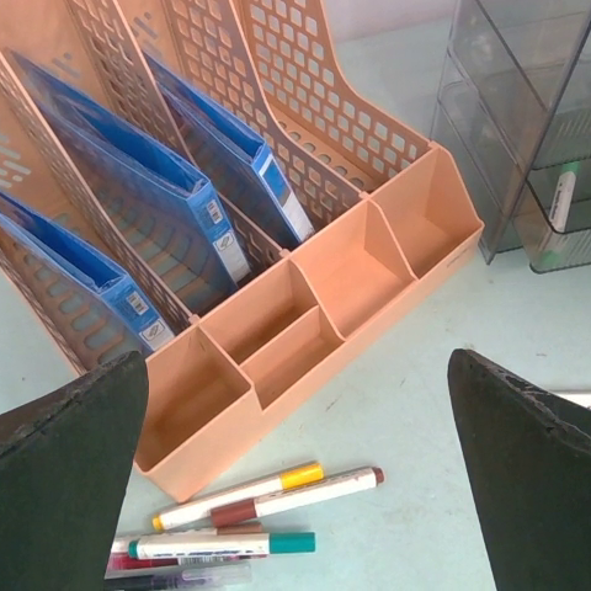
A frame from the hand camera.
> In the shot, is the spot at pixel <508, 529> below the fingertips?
yes
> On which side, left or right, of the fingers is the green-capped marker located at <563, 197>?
right
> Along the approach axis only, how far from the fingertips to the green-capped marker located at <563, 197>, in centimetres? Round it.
25
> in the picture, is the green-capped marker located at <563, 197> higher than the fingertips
yes
